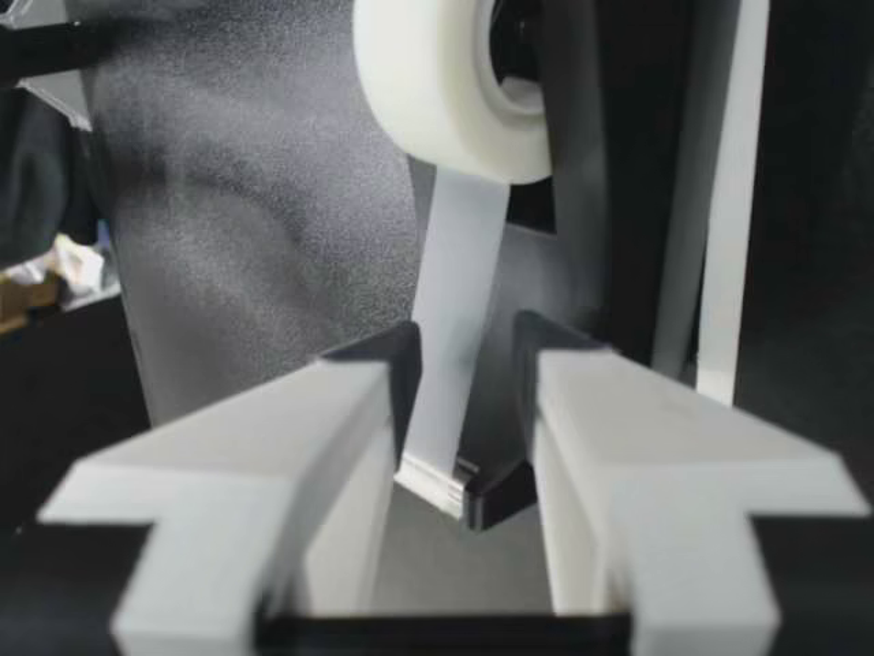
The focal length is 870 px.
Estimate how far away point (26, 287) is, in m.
3.04
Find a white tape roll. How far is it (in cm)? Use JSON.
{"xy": [434, 94], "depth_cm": 13.6}
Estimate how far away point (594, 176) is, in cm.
14.8
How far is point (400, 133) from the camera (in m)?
0.15
